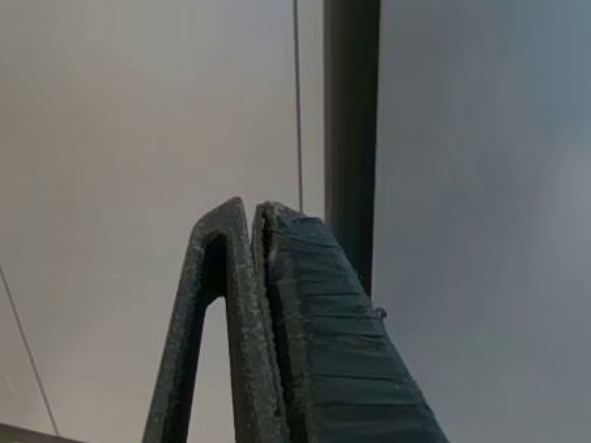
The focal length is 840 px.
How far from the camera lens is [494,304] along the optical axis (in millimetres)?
562

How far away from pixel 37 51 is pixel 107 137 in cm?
8.5

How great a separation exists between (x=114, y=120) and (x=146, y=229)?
0.110 metres

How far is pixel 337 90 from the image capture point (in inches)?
23.42

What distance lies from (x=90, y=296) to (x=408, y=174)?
39.9 centimetres

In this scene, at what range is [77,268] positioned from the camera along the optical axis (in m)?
0.773

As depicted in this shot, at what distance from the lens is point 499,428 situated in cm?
63.7

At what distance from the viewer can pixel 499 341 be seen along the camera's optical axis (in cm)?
58.0

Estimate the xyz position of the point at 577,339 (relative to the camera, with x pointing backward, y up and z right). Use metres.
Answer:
(-0.562, -0.077, 0.179)

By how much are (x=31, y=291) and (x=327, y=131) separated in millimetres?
376

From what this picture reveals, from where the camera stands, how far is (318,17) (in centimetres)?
55.3

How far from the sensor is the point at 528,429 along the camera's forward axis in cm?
63.0

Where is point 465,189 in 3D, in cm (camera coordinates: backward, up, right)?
(-51.2, 1.9, 9.8)

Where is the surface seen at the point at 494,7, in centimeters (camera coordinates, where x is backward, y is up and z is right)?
(-44.1, 10.7, 9.8)

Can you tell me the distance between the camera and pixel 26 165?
703 mm

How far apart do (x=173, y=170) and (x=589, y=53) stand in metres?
0.333

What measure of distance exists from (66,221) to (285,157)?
229 mm

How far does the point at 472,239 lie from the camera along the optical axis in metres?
0.534
